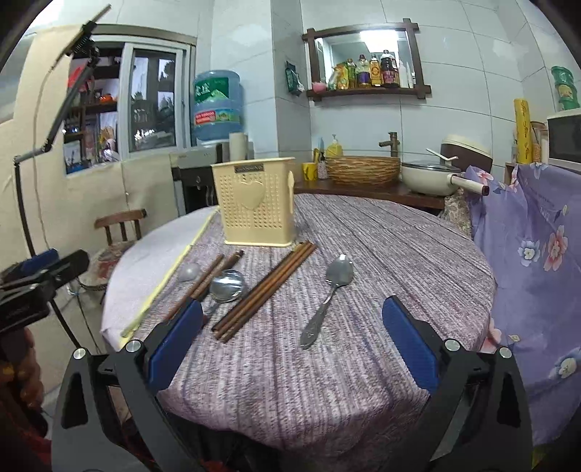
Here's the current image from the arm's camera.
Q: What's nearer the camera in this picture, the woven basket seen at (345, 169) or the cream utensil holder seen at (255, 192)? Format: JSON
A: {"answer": "cream utensil holder"}
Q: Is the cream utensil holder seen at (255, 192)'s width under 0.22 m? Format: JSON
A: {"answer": true}
